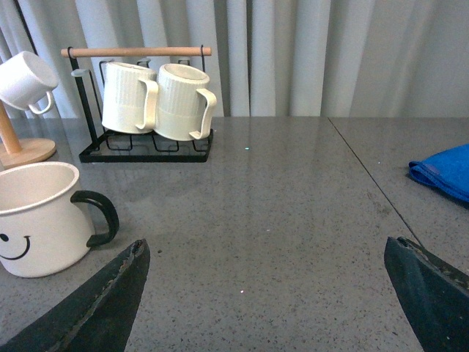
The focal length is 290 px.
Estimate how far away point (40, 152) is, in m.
0.535
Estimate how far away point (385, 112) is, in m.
0.732
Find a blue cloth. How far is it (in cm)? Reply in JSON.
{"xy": [445, 170], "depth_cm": 40.1}
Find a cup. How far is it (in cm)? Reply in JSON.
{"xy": [46, 224], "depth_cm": 26.3}
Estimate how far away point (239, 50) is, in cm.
64.9
